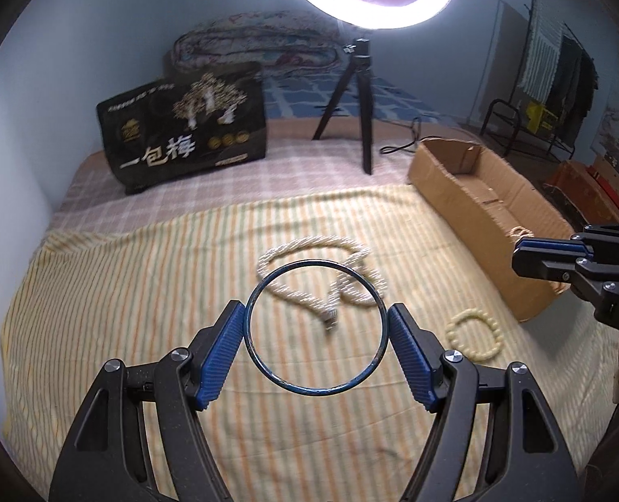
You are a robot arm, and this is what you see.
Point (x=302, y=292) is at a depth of 21.0 centimetres.
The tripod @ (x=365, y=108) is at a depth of 30.3 centimetres.
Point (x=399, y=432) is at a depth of 13.5 centimetres.
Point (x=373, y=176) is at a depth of 33.8 centimetres.
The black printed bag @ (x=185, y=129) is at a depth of 27.1 centimetres.
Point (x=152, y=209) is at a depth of 26.7 centimetres.
